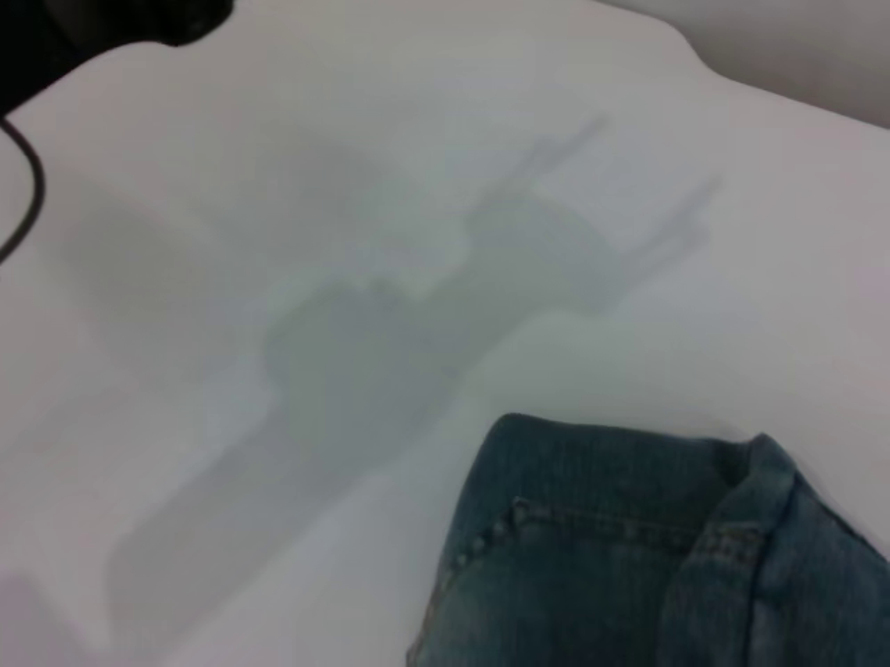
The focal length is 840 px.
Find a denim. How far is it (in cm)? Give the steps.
Location: (604, 545)
Opposite edges: (447, 541), (864, 541)
Apparent span = 864 - 447 = 417 px
True span ≈ 13.2 cm
Depth = focal length × true span / apparent span = 840 × 13.2 / 417 = 26.6 cm
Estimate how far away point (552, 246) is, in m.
0.38
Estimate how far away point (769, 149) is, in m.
0.38
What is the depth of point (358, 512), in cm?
32.4
